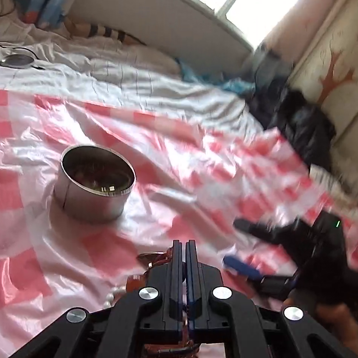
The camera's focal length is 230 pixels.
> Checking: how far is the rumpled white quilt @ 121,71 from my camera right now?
About 74.8 cm.
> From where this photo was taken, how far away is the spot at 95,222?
About 26.4 cm.
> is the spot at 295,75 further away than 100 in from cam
No.
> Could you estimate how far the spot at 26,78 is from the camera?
About 42.2 cm.
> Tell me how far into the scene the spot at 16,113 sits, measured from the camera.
About 30.7 cm.
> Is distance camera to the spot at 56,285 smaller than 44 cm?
Yes.
